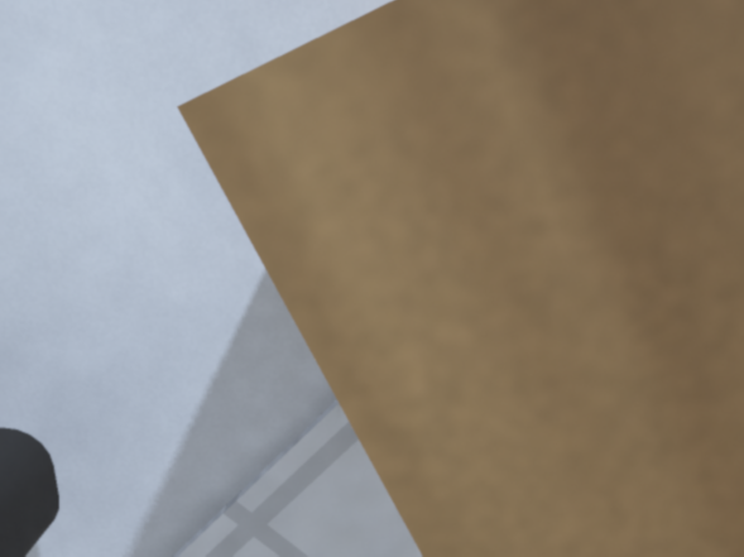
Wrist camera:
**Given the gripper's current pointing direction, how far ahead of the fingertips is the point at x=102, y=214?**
Roughly 14 millimeters.

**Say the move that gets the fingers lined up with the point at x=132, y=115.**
Left 32 millimeters; up 55 millimeters.

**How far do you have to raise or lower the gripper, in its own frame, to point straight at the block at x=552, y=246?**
Up 54 millimeters.

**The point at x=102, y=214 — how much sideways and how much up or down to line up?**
Left 38 millimeters; up 39 millimeters.

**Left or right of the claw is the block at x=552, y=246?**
Right.

